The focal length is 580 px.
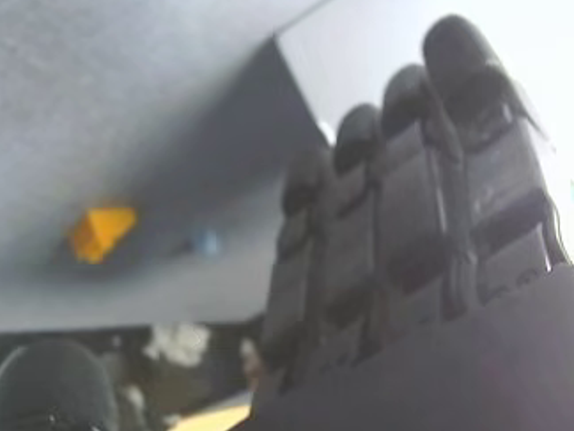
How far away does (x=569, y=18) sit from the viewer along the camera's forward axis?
0.233 metres

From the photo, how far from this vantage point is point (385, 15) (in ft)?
0.860

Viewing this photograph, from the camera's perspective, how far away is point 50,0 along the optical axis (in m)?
0.212

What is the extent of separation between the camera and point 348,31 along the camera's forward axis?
267 mm

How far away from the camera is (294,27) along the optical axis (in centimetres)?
27.8

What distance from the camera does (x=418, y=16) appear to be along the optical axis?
0.256m
